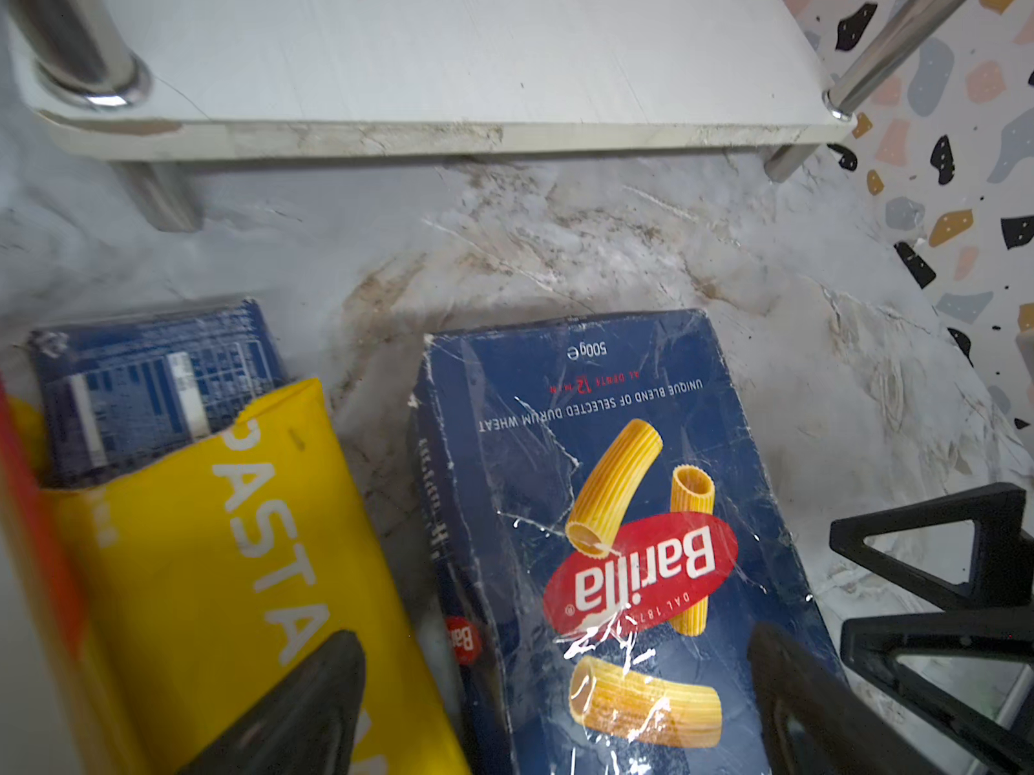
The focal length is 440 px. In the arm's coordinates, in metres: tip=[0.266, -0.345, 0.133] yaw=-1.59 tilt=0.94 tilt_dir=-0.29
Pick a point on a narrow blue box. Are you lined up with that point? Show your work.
Narrow blue box: at (147, 383)
Where the gripper would land, going straight down: (494, 647)
Gap right in the image ≈ -0.125 m
Gap up in the image ≈ 0.080 m
Image right, in the arm's axes = (cos(yaw), sin(yaw)) = (cos(-1.59), sin(-1.59)) = (-0.019, -1.000)
Image up, in the arm's axes = (-sin(yaw), cos(yaw)) = (1.000, -0.019)
Move = gap right × image right + gap up × image up = -0.125 × (-0.019, -1.000) + 0.080 × (1.000, -0.019) = (0.082, 0.123) m
Target = tip + move = (0.266, -0.345) + (0.082, 0.123) = (0.348, -0.222) m
Length of the move = √(0.082² + 0.123²) = 0.148 m
Lined up (within 0.02 m)? 0.148 ≥ 0.02, so no
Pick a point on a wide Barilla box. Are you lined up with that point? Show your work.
Wide Barilla box: at (616, 511)
Where the gripper would land, going straight down: (494, 647)
Gap right in the image ≈ 0.046 m
Gap up in the image ≈ 0.043 m
Image right, in the arm's axes = (cos(yaw), sin(yaw)) = (cos(-1.59), sin(-1.59)) = (-0.019, -1.000)
Image up, in the arm's axes = (-sin(yaw), cos(yaw)) = (1.000, -0.019)
Move = gap right × image right + gap up × image up = 0.046 × (-0.019, -1.000) + 0.043 × (1.000, -0.019) = (0.042, -0.047) m
Target = tip + move = (0.266, -0.345) + (0.042, -0.047) = (0.308, -0.392) m
Length of the move = √(0.042² + (-0.047)²) = 0.063 m
Lined up (within 0.02 m)? 0.063 ≥ 0.02, so no
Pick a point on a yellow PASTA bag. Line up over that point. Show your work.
Yellow PASTA bag: at (227, 570)
Where the gripper would land, going straight down: (494, 647)
Gap right in the image ≈ -0.080 m
Gap up in the image ≈ 0.020 m
Image right, in the arm's axes = (cos(yaw), sin(yaw)) = (cos(-1.59), sin(-1.59)) = (-0.019, -1.000)
Image up, in the arm's axes = (-sin(yaw), cos(yaw)) = (1.000, -0.019)
Move = gap right × image right + gap up × image up = -0.080 × (-0.019, -1.000) + 0.020 × (1.000, -0.019) = (0.022, 0.080) m
Target = tip + move = (0.266, -0.345) + (0.022, 0.080) = (0.288, -0.265) m
Length of the move = √(0.022² + 0.080²) = 0.083 m
Lined up already (within 0.02 m)? 0.083 ≥ 0.02, so no
